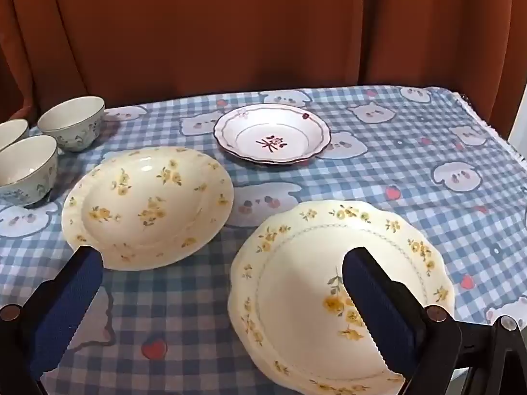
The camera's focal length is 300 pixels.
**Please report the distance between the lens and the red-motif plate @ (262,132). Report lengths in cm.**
48.4 cm, roughly.

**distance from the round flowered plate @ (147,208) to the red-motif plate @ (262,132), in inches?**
It comes to 9.1 in.

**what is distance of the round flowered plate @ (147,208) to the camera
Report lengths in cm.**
About 35.7 cm from the camera.

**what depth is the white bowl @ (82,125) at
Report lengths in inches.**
Estimated at 16.9 in.

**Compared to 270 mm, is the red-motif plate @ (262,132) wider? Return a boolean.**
False

